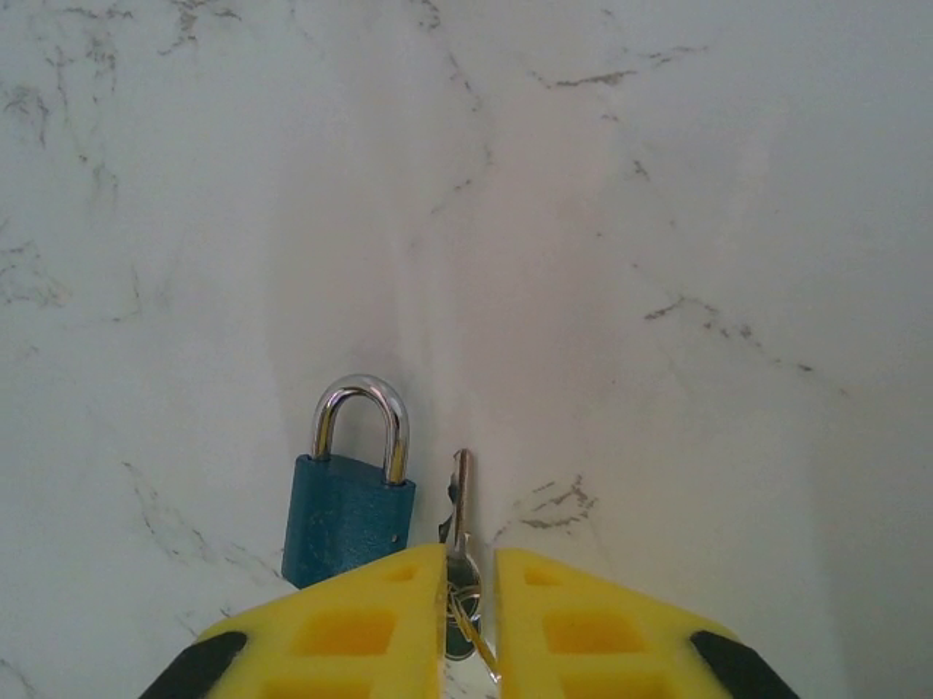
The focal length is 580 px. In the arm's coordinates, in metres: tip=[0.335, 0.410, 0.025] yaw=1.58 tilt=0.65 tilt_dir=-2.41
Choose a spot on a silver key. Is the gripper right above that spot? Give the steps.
Silver key: pixel (461, 503)
Going straight down, the gripper lands at: (493, 559)
Offset right in the picture ≈ -0.006 m
Offset up in the picture ≈ 0.009 m
Picture right, in the arm's axes = (cos(yaw), sin(yaw)) = (cos(1.58), sin(1.58)) = (-0.009, 1.000)
Picture up, in the arm's axes = (-sin(yaw), cos(yaw)) = (-1.000, -0.009)
Move = offset right · picture right + offset up · picture up = -0.006 · (-0.009, 1.000) + 0.009 · (-1.000, -0.009) = (-0.009, -0.006) m
New position = tip + move = (0.335, 0.410) + (-0.009, -0.006) = (0.326, 0.404) m
Length of the move = √((-0.009)² + (-0.006)²) = 0.011 m
Lined up (within 0.02 m)? 0.011 < 0.02, so yes
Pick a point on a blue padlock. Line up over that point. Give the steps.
Blue padlock: pixel (347, 510)
Going straight down, the gripper lands at: (493, 559)
Offset right in the picture ≈ -0.024 m
Offset up in the picture ≈ 0.008 m
Picture right, in the arm's axes = (cos(yaw), sin(yaw)) = (cos(1.58), sin(1.58)) = (-0.009, 1.000)
Picture up, in the arm's axes = (-sin(yaw), cos(yaw)) = (-1.000, -0.009)
Move = offset right · picture right + offset up · picture up = -0.024 · (-0.009, 1.000) + 0.008 · (-1.000, -0.009) = (-0.008, -0.024) m
New position = tip + move = (0.335, 0.410) + (-0.008, -0.024) = (0.327, 0.386) m
Length of the move = √((-0.008)² + (-0.024)²) = 0.025 m
Already lined up (within 0.02 m)? 0.025 ≥ 0.02, so no
